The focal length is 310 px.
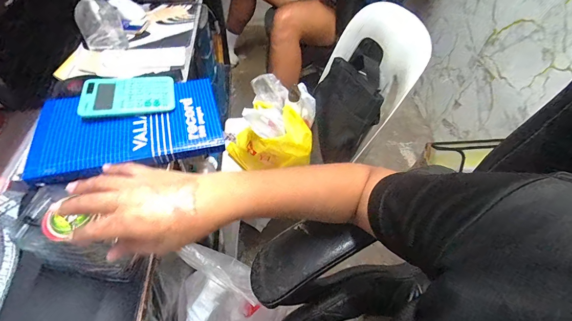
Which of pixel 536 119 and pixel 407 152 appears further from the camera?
pixel 407 152

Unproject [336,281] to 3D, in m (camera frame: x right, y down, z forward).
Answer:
(0.098, 0.235, 0.600)

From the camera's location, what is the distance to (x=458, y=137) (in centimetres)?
135.4

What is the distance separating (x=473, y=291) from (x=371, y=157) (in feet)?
4.195

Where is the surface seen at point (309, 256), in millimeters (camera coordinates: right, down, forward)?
(34, 140, 448)

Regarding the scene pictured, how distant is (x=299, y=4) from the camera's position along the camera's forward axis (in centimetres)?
115.1

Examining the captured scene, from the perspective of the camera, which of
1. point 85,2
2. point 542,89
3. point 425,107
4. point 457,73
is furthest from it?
point 425,107

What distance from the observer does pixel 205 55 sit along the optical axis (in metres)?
1.252

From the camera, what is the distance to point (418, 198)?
0.304m

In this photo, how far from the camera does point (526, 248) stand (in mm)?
183

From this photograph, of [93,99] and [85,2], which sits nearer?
[93,99]

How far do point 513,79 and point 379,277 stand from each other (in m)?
0.939

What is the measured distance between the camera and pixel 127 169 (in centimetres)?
31.6

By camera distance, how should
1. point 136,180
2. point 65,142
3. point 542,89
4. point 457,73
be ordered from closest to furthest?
point 136,180, point 65,142, point 542,89, point 457,73

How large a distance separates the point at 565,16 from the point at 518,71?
19.5 centimetres

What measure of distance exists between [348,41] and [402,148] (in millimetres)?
790

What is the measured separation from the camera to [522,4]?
1016 millimetres

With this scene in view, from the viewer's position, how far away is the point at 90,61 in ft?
2.181

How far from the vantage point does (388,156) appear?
1456mm

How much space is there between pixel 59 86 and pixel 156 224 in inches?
19.47

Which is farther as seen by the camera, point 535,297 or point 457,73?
point 457,73

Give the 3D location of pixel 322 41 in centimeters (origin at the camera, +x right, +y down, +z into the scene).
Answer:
(15.3, -50.8, 131.7)

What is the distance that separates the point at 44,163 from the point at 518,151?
0.678m
